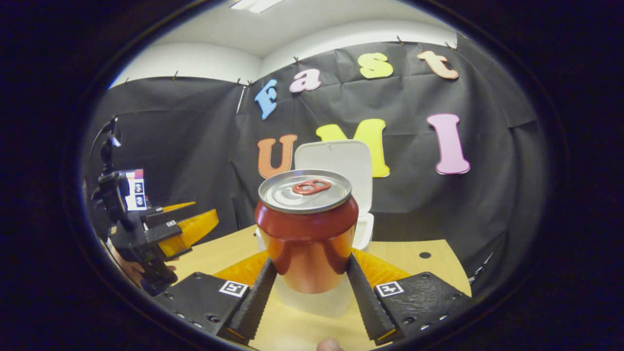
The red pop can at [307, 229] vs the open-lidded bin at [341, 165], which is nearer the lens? The red pop can is closest.
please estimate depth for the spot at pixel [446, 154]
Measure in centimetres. Estimated at 45.9 centimetres.
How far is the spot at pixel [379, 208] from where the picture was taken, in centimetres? I'd estimate 64.7 centimetres.
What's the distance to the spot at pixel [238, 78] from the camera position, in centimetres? Its depth is about 107.0 centimetres.
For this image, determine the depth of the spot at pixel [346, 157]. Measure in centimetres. Around 33.5 centimetres.
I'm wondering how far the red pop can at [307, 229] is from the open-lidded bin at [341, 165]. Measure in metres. Straight line: 0.287 metres.
